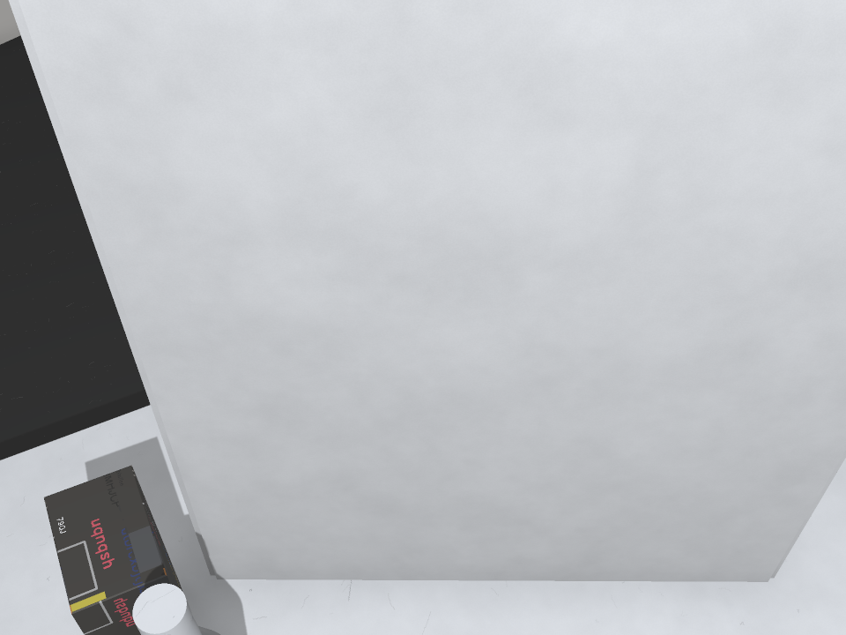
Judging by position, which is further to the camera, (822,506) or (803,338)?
(822,506)

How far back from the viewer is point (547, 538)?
0.740 metres

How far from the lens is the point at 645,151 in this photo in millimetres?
459

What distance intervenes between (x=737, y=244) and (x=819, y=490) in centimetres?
27.3

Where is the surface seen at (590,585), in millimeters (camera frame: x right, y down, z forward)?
(140, 224, 790)

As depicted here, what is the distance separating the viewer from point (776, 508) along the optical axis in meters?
0.705

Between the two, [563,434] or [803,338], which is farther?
[563,434]

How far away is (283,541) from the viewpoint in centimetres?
74.4

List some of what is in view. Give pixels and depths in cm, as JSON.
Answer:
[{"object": "box", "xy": [107, 550], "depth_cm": 61.3}]

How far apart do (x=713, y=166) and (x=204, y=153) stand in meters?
0.250

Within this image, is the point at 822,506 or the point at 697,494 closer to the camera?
the point at 697,494

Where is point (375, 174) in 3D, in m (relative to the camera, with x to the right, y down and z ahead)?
(-0.023, -0.071, 0.470)

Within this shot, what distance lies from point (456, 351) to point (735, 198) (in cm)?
18.4

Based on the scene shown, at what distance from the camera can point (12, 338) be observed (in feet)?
6.148

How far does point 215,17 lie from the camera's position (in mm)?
407

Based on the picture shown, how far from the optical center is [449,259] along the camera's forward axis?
1.687 feet

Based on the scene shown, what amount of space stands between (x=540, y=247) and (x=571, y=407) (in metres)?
0.147

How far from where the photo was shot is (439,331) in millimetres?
558
